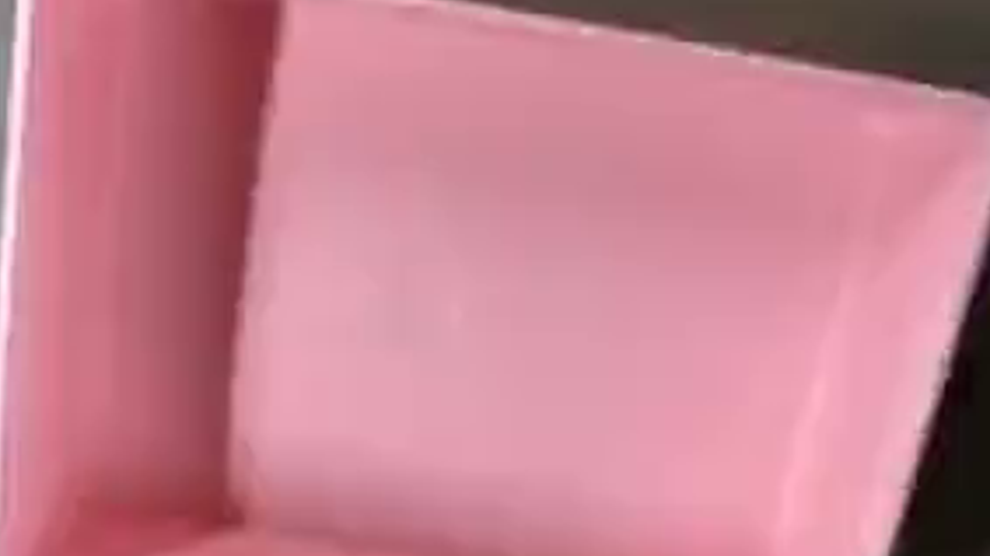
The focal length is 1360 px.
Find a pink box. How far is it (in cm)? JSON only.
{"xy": [456, 347], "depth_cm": 56.2}
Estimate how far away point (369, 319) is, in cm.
56.0
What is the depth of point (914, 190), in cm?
49.7
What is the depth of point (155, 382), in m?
0.569
